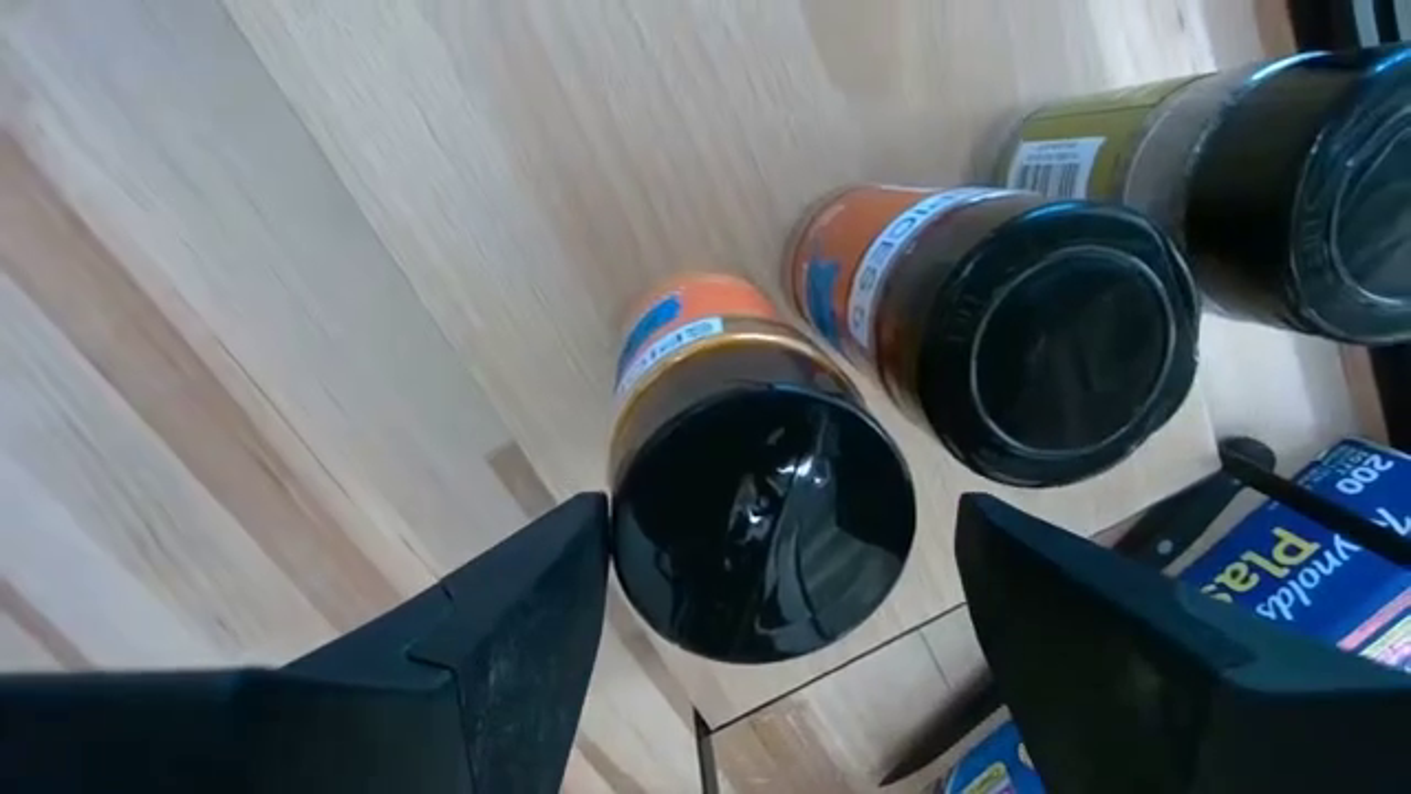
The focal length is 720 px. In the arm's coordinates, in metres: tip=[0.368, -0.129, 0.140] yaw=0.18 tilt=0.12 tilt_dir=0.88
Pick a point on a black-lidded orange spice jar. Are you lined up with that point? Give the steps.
Black-lidded orange spice jar: pixel (757, 466)
Going straight down, the gripper lands at: (788, 521)
Error right in the picture ≈ -0.006 m
Error up in the picture ≈ 0.012 m
Picture right, in the arm's axes = (cos(yaw), sin(yaw)) = (cos(0.18), sin(0.18)) = (0.984, 0.179)
Picture up, in the arm's axes = (-sin(yaw), cos(yaw)) = (-0.179, 0.984)
Move = error right × picture right + error up × picture up = -0.006 × (0.984, 0.179) + 0.012 × (-0.179, 0.984) = (-0.008, 0.011) m
New position = tip + move = (0.368, -0.129) + (-0.008, 0.011) = (0.360, -0.118) m
Length of the move = √((-0.008)² + 0.011²) = 0.014 m
Lined up (within 0.02 m)? 0.014 < 0.02, so yes
